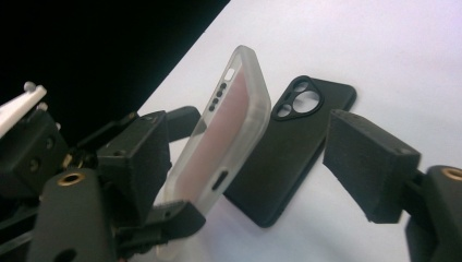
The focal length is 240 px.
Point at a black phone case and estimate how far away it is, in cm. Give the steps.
Pixel: (271, 175)
Edge pixels: (244, 212), (328, 82)
Apparent size = √((328 - 244)² + (212 - 82)²) = 155 px
Real size ≈ 16.1 cm
Depth = focal length × real size / apparent size = 240 × 16.1 / 155 = 24.9 cm
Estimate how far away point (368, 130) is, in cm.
8.3
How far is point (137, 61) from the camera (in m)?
0.72
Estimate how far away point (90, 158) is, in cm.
17.6
